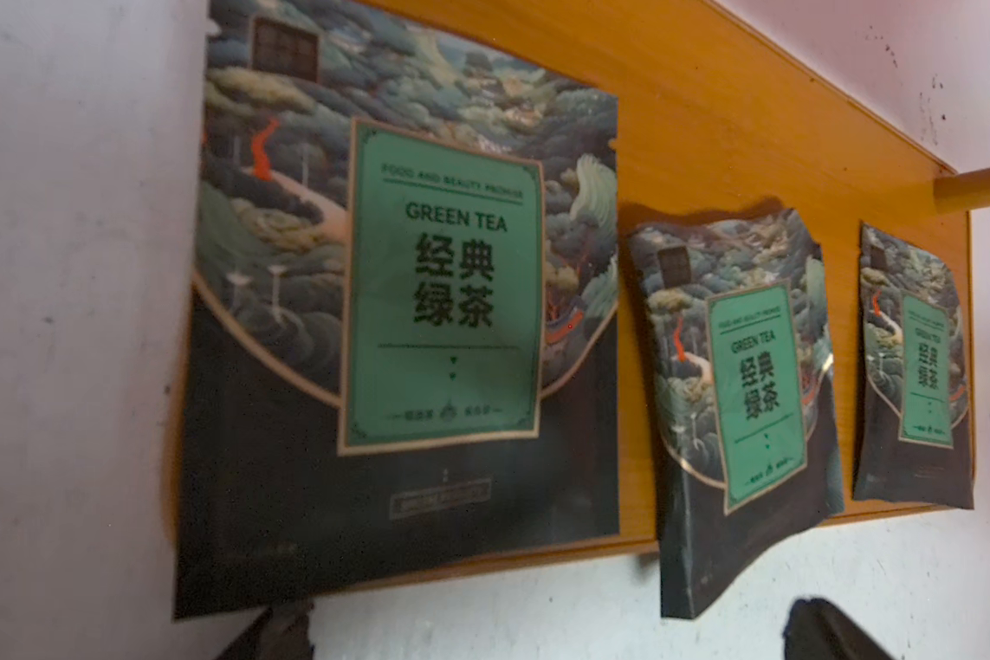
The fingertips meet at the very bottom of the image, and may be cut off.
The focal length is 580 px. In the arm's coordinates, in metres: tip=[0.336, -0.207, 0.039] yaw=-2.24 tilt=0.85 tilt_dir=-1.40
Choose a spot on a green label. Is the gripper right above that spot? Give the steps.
Green label: at (443, 346)
Spot straight below the gripper: (465, 585)
Error right in the image ≈ -0.013 m
Error up in the image ≈ 0.044 m
Image right, in the arm's axes = (cos(yaw), sin(yaw)) = (cos(-2.24), sin(-2.24)) = (-0.620, -0.784)
Image up, in the arm's axes = (-sin(yaw), cos(yaw)) = (0.784, -0.620)
Move = error right * image right + error up * image up = -0.013 * (-0.620, -0.784) + 0.044 * (0.784, -0.620) = (0.043, -0.017) m
Goal = tip + move = (0.336, -0.207) + (0.043, -0.017) = (0.379, -0.224) m
Distance to move = sqrt(0.043^2 + (-0.017)^2) = 0.046 m
Lined up (within 0.02 m)? 0.046 >= 0.02, so no
